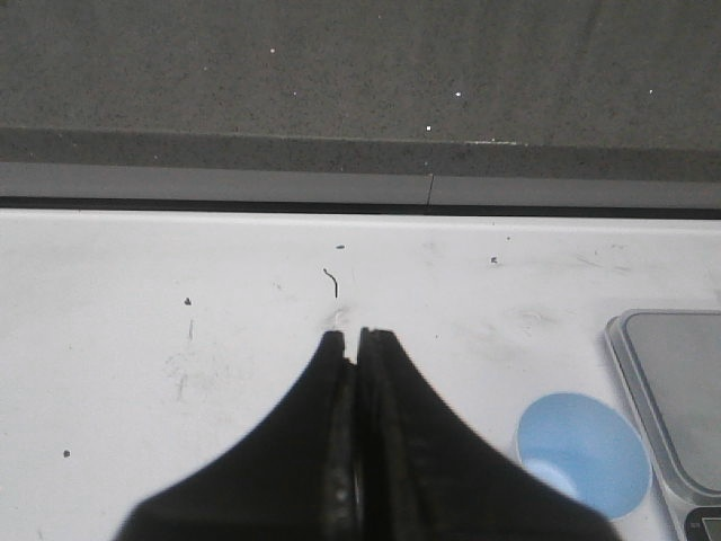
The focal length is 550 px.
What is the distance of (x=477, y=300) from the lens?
491mm

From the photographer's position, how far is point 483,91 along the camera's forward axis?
1.805 feet

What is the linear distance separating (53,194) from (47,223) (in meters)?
0.032

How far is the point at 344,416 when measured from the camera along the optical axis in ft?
0.279

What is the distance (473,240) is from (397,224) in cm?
7.7

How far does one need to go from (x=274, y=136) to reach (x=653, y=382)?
357mm

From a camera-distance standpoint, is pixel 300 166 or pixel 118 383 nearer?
pixel 118 383

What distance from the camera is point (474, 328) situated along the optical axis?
1.542 ft

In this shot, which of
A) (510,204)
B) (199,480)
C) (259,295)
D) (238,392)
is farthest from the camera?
(510,204)

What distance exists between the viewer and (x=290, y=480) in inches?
2.48

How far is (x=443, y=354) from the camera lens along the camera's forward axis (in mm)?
450

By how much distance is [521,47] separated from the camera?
61.5cm

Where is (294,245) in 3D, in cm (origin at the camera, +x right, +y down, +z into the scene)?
(-6.4, 0.0, 52.7)

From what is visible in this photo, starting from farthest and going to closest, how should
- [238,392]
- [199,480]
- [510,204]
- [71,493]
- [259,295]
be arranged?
[510,204], [259,295], [238,392], [71,493], [199,480]

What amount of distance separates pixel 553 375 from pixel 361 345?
370 millimetres

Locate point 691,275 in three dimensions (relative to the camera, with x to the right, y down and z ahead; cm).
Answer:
(30.8, 2.8, 52.0)

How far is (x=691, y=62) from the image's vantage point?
0.606 metres

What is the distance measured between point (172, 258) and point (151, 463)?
0.622 feet

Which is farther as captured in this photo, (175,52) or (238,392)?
(175,52)

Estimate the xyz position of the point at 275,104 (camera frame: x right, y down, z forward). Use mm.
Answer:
(-81, -133, 522)

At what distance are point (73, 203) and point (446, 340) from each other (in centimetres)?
38.7

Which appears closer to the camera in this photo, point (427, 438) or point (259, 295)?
point (427, 438)

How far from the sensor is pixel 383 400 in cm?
8.9
